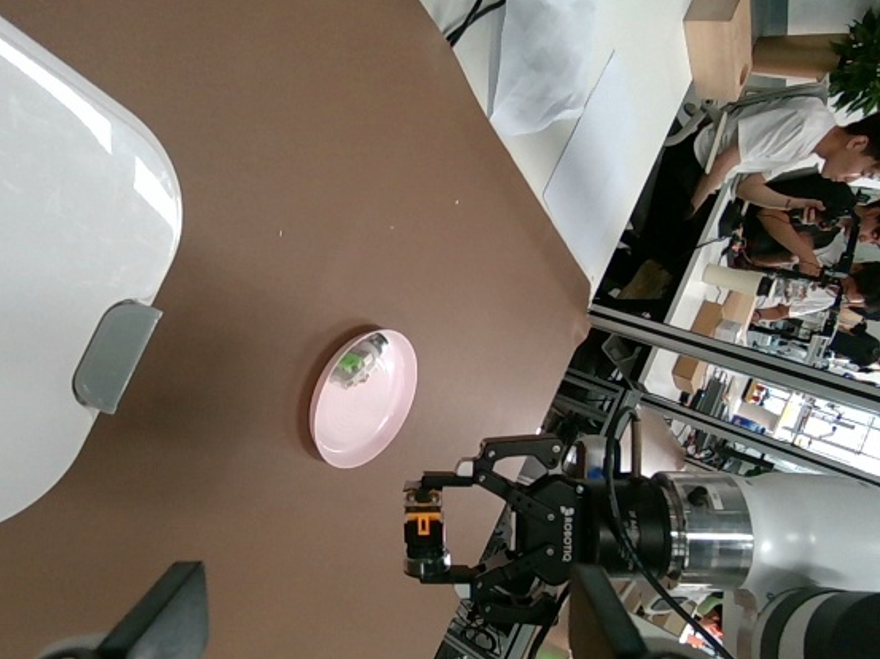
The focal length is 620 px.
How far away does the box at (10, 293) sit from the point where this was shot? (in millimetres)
289
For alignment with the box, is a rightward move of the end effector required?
no
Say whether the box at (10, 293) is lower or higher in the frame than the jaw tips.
higher
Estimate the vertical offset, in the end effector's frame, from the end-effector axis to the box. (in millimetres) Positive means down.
-85
